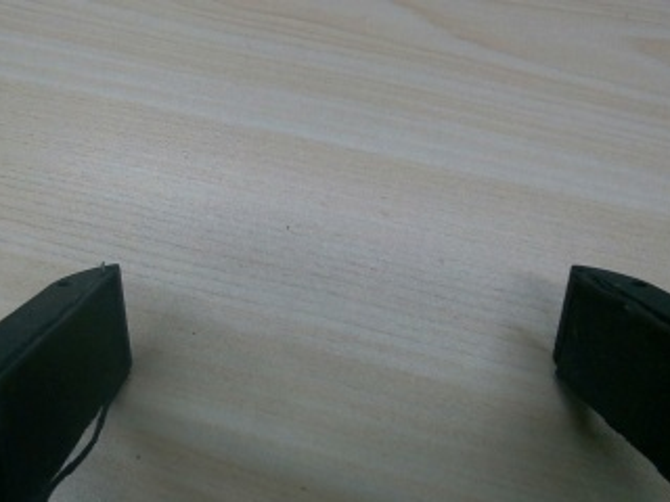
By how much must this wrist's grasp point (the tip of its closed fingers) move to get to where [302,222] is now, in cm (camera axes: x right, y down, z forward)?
(-0.8, -1.3, 0.1)

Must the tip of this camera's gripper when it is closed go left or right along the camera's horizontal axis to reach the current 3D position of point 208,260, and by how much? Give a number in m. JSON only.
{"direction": "left", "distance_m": 0.031}

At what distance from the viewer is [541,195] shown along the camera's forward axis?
12.2 centimetres

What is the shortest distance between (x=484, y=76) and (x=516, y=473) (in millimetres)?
109

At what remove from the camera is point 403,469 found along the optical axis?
9.0 cm

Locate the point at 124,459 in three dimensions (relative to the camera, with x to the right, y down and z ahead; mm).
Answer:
(-42, 41, 86)

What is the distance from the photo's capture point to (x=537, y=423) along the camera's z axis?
9.6 centimetres

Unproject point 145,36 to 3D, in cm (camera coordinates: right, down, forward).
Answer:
(-6.1, -6.9, 14.1)

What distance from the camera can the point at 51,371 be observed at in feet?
0.19

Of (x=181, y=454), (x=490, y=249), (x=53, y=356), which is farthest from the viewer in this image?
(x=490, y=249)

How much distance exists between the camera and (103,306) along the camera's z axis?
0.07 m

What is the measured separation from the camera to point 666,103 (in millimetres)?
140

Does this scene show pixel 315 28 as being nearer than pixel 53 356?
No

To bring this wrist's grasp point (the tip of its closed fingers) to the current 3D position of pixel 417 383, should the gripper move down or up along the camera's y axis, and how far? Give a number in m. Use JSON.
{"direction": "down", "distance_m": 0.022}

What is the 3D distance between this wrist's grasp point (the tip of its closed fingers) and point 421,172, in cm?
3.7

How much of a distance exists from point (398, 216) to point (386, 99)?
40 mm

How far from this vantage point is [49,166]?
116mm

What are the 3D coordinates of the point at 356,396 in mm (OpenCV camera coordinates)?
(4, 30, 96)

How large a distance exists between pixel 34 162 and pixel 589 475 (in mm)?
149

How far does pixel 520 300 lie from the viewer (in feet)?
0.36

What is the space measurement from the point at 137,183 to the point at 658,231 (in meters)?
0.13

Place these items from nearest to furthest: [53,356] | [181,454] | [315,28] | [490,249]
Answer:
1. [53,356]
2. [181,454]
3. [490,249]
4. [315,28]

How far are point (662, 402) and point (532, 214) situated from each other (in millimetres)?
60

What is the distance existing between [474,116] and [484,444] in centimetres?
8.8

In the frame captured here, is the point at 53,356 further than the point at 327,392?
No

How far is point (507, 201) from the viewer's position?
0.12 m

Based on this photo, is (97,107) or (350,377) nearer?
(350,377)
